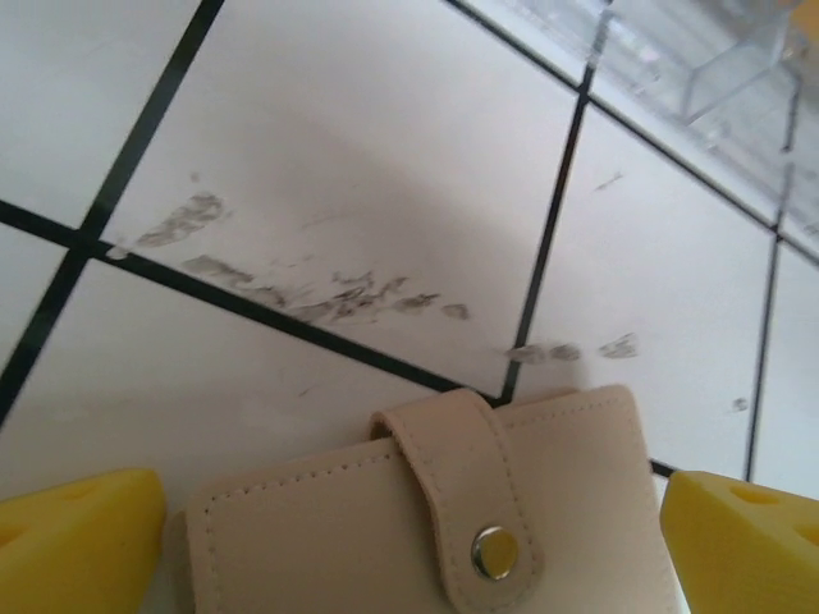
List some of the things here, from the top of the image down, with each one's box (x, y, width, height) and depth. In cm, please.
1. clear plastic container: [600, 0, 197, 200]; 18.5 cm
2. beige leather wallet: [169, 386, 508, 228]; 9.2 cm

